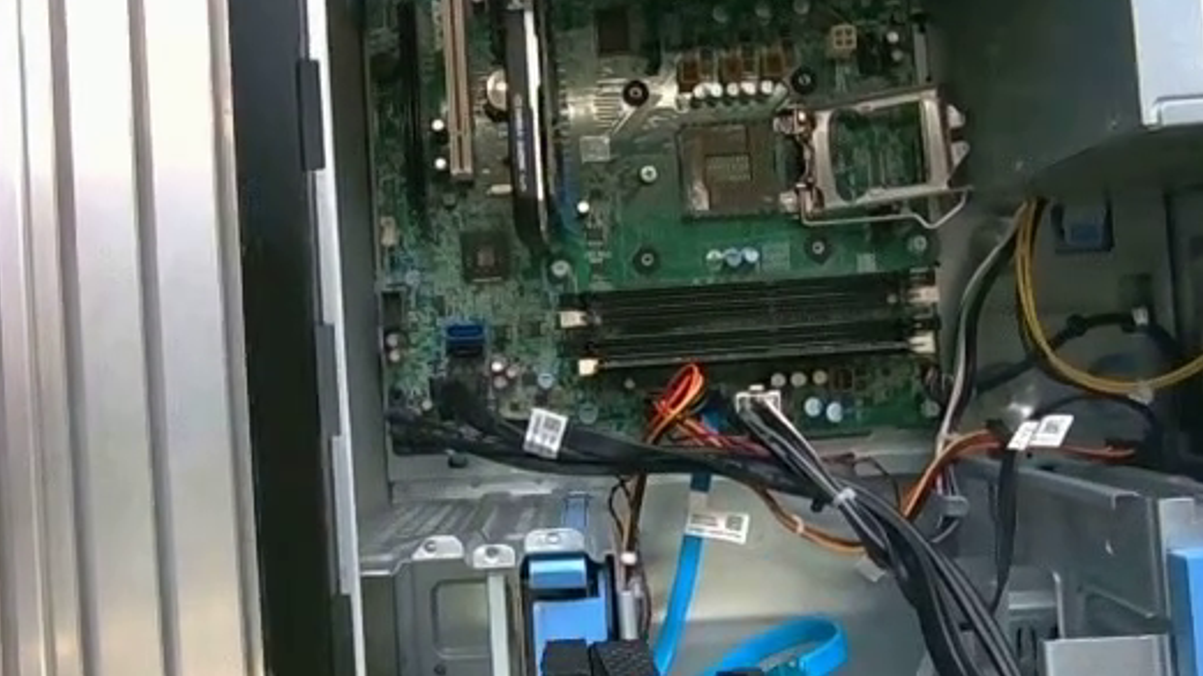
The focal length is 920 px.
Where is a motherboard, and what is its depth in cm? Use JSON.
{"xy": [663, 141], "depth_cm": 40.7}
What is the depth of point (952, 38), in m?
0.383
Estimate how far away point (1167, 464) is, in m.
0.384
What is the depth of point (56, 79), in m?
0.442
